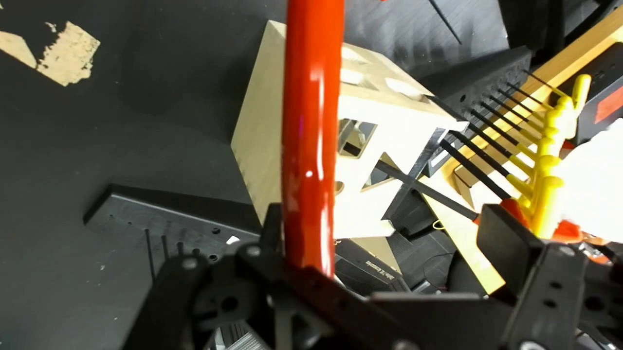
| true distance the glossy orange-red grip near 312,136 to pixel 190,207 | 33 cm |
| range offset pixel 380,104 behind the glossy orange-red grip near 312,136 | 15 cm |
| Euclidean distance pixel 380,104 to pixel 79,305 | 47 cm |
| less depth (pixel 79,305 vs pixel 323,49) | Pixel 323,49 |
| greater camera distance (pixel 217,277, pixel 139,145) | Pixel 139,145 |
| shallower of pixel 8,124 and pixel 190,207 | Pixel 8,124 |
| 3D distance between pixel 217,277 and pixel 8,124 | 30 cm |
